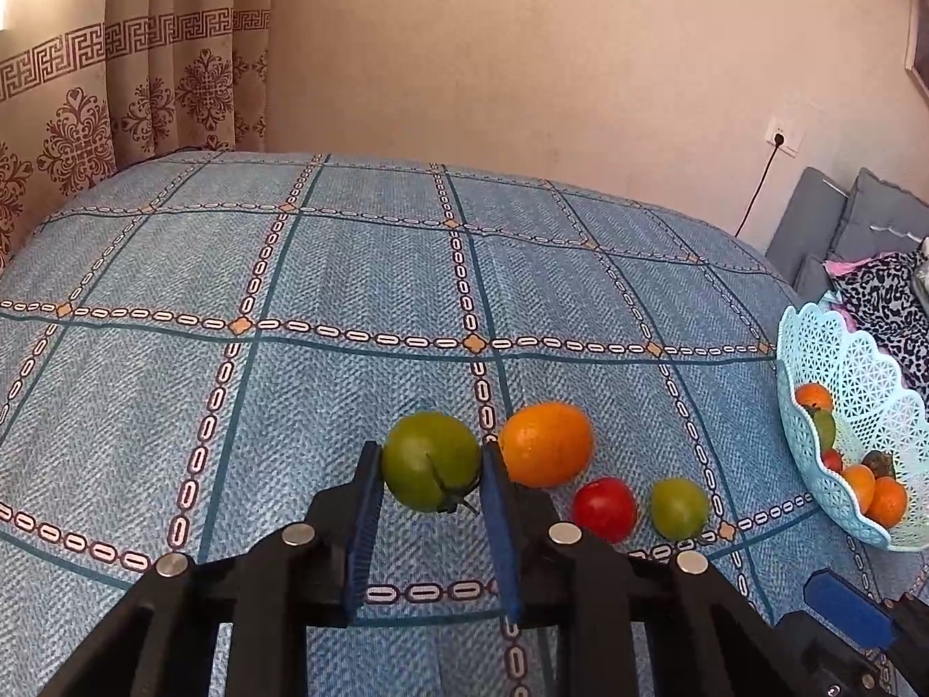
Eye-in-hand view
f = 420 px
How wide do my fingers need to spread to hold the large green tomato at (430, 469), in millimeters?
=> 28mm
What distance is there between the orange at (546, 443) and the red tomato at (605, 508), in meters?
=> 0.037m
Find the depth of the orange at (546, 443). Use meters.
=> 0.162m
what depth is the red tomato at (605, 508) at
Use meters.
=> 0.152m
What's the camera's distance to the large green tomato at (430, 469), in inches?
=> 4.4in
